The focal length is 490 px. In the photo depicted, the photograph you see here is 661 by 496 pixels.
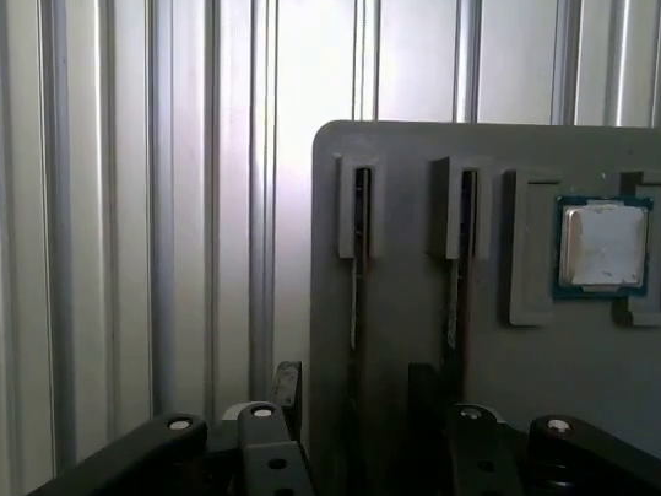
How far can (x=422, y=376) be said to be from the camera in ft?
0.487

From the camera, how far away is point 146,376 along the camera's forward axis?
19.0 centimetres

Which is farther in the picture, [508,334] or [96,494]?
[508,334]

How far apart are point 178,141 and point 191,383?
3.73 inches

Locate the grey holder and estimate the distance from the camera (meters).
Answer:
[541,365], 0.190 meters

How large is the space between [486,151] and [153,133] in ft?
0.411

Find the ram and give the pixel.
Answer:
(358,269)

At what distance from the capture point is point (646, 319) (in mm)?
181

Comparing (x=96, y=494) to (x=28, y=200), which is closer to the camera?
(x=96, y=494)

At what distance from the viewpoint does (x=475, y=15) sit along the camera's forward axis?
0.185 meters

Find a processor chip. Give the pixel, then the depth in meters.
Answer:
[601, 243], 0.176 meters

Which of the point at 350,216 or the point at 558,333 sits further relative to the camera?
the point at 558,333

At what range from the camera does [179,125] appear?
0.600 feet

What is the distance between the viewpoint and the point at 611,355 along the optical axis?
0.628 feet

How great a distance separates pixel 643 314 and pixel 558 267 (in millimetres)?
38

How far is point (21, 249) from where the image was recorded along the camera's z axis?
0.183m

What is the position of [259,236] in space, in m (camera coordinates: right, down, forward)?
(-0.028, -0.005, 0.188)

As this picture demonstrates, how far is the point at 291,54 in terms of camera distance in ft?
0.599

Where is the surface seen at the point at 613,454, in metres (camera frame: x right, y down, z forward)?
(0.056, 0.041, 0.095)
